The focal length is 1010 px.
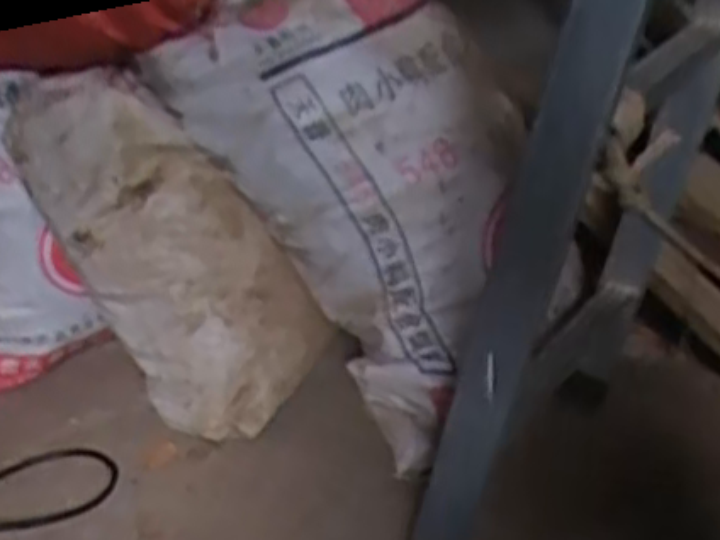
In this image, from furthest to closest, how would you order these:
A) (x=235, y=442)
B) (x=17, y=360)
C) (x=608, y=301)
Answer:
(x=17, y=360)
(x=235, y=442)
(x=608, y=301)

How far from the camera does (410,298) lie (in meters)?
1.241

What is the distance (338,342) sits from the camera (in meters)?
1.437

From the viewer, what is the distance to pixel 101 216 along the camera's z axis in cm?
135.6

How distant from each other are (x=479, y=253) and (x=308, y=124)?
0.882 ft

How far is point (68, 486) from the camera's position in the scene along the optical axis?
1364 millimetres

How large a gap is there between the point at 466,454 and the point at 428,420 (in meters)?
0.283

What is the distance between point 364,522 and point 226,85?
582mm

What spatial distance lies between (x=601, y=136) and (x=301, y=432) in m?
0.686

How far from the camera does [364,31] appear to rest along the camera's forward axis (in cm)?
128.1

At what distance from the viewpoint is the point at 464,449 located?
1.038 metres

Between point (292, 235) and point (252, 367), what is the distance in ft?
0.677

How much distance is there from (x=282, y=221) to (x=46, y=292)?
447 mm

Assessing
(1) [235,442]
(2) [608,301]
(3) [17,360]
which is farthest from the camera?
(3) [17,360]

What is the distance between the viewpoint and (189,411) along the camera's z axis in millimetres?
1424

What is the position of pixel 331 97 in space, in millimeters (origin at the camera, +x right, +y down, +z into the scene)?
(-35, -215, 1256)

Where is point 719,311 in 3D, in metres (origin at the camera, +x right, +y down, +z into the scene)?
(0.458, 0.053, 1.284)

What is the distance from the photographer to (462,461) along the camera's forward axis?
105.3 cm

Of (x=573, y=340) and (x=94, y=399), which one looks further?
(x=94, y=399)

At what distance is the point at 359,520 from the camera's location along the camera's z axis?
1250 mm

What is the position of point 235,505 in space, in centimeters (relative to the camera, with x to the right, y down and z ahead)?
(-16.0, 30.1, 129.2)

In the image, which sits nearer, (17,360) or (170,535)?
(170,535)

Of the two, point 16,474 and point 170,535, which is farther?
point 16,474
